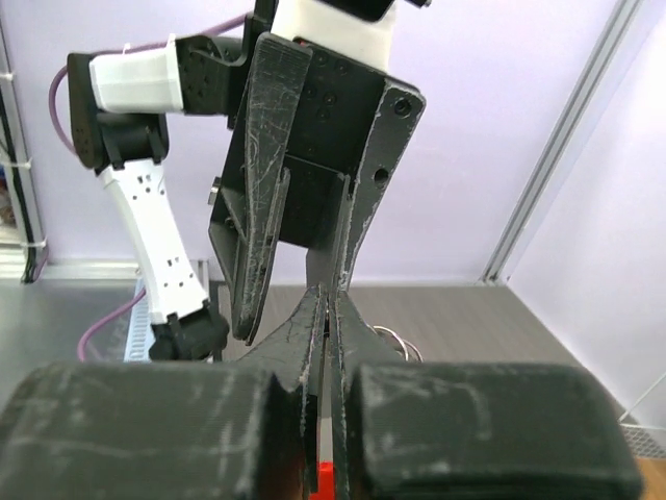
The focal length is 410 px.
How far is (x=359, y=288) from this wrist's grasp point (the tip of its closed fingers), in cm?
73.1

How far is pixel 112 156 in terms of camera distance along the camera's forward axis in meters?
0.452

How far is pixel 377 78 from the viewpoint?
0.594 ft

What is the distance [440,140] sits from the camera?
0.812 m

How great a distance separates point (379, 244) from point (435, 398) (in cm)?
90.1

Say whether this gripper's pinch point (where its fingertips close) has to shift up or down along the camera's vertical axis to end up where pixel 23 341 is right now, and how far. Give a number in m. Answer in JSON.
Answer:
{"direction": "down", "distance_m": 0.116}

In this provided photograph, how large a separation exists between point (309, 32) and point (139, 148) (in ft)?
1.185

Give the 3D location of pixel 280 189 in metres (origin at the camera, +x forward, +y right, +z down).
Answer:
(0.170, -0.022, -0.025)

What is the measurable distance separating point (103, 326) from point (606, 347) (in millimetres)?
908

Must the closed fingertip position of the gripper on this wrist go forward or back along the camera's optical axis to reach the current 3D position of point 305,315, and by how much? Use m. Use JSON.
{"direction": "back", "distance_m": 0.036}

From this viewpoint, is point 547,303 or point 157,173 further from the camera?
point 547,303

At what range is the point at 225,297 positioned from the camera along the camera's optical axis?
2.507 ft

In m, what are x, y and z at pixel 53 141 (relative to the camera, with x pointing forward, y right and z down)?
(0.629, -0.439, -0.169)

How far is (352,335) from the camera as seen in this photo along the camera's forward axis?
0.320ft

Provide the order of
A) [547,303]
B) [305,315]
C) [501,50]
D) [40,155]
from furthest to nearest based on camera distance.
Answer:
[547,303] > [501,50] > [40,155] > [305,315]

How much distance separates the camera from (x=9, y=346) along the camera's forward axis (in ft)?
1.898

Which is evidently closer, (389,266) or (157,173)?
(157,173)

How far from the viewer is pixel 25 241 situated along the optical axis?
683 millimetres

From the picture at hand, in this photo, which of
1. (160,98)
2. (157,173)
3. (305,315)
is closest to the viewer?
(305,315)

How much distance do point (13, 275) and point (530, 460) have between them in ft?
2.866

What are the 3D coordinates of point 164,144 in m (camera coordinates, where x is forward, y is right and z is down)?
(0.495, -0.207, -0.129)

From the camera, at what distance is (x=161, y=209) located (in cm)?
49.1

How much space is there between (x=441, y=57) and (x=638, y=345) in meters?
0.624

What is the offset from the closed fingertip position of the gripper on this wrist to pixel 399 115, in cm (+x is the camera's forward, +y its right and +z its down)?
(3.3, 3.2, -7.8)

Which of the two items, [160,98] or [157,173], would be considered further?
[157,173]

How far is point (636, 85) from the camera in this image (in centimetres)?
73.8

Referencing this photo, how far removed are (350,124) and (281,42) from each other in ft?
0.156
